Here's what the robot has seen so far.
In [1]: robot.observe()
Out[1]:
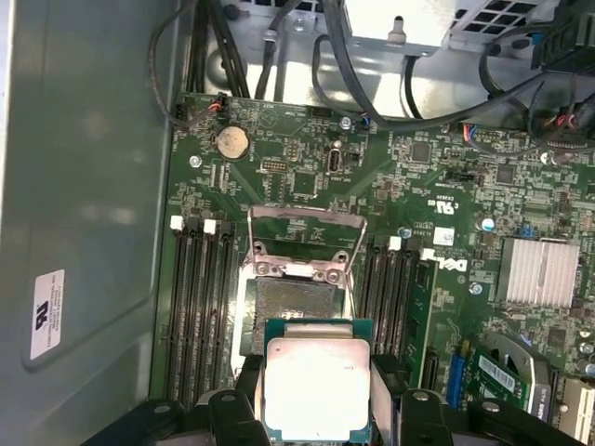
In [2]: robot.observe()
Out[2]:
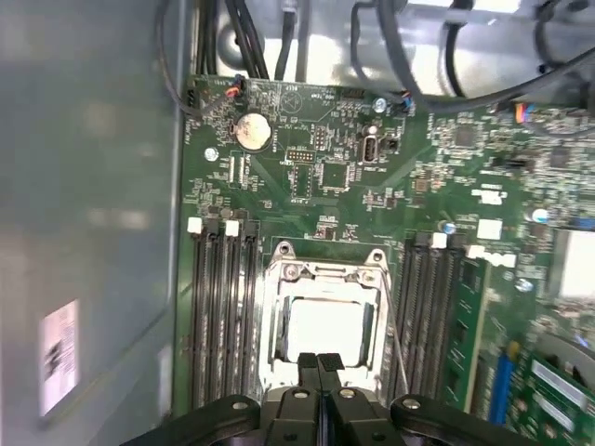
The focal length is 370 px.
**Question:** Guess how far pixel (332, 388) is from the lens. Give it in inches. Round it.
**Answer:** about 5 in

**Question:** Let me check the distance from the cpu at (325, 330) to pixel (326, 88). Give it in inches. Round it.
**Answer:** about 6 in

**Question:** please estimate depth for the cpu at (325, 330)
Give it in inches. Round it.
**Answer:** about 9 in

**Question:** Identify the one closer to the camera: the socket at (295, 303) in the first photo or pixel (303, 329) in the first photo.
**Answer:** pixel (303, 329) in the first photo

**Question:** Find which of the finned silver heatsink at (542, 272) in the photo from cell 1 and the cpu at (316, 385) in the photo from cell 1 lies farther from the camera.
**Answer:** the finned silver heatsink

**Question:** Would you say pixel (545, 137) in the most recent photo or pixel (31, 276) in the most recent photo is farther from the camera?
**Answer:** pixel (545, 137) in the most recent photo

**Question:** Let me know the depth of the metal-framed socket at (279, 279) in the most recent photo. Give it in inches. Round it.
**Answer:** about 9 in

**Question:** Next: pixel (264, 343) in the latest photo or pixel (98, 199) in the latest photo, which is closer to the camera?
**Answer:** pixel (98, 199) in the latest photo

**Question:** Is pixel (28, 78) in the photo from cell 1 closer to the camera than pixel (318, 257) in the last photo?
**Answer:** yep

